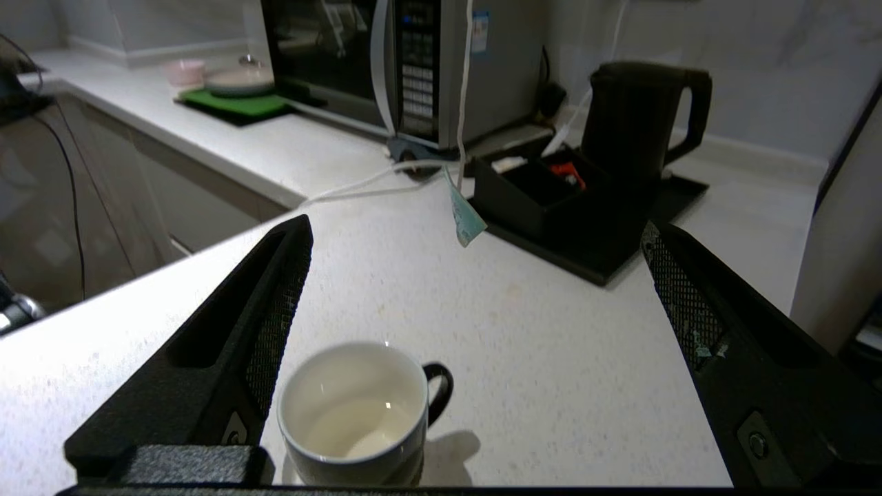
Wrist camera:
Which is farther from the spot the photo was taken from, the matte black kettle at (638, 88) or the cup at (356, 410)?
matte black kettle

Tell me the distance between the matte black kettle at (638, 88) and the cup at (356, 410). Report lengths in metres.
0.529

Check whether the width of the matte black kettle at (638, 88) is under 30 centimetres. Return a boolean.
true

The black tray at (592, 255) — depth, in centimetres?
54.1

